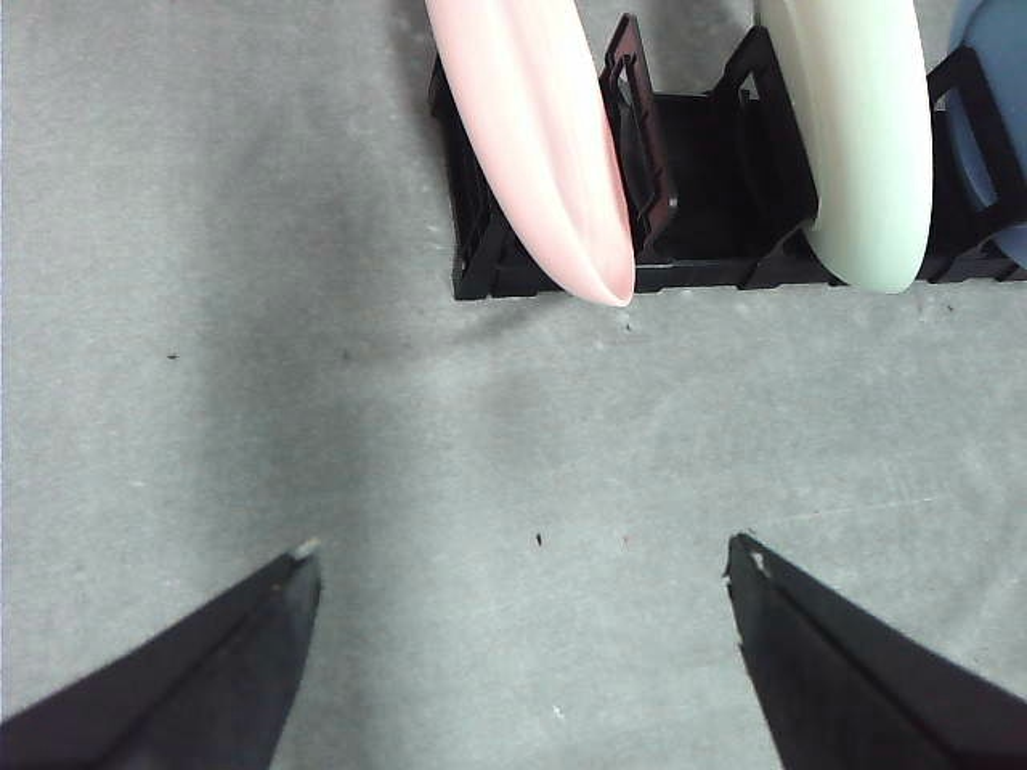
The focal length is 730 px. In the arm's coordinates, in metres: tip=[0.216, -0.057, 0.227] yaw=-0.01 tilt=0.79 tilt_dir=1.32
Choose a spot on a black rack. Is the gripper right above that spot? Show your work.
Black rack: at (726, 143)
Going straight down, the gripper lands at: (412, 644)
Gap right in the image ≈ 0.157 m
Gap up in the image ≈ 0.268 m
Image right, in the arm's axes = (cos(yaw), sin(yaw)) = (cos(-0.01), sin(-0.01)) = (1.000, -0.010)
Image up, in the arm's axes = (-sin(yaw), cos(yaw)) = (0.010, 1.000)
Move = gap right × image right + gap up × image up = 0.157 × (1.000, -0.010) + 0.268 × (0.010, 1.000) = (0.160, 0.266) m
Goal = tip + move = (0.216, -0.057) + (0.160, 0.266) = (0.376, 0.209) m
Distance to move = √(0.160² + 0.266²) = 0.310 m
Lined up (within 0.02 m)? 0.310 ≥ 0.02, so no
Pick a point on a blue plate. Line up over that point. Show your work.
Blue plate: at (989, 24)
Going straight down, the gripper lands at: (412, 644)
Gap right in the image ≈ 0.270 m
Gap up in the image ≈ 0.301 m
Image right, in the arm's axes = (cos(yaw), sin(yaw)) = (cos(-0.01), sin(-0.01)) = (1.000, -0.010)
Image up, in the arm's axes = (-sin(yaw), cos(yaw)) = (0.010, 1.000)
Move = gap right × image right + gap up × image up = 0.270 × (1.000, -0.010) + 0.301 × (0.010, 1.000) = (0.273, 0.298) m
Goal = tip + move = (0.216, -0.057) + (0.273, 0.298) = (0.489, 0.241) m
Distance to move = √(0.273² + 0.298²) = 0.404 m
Lined up to begin with (within 0.02 m)? 0.404 ≥ 0.02, so no
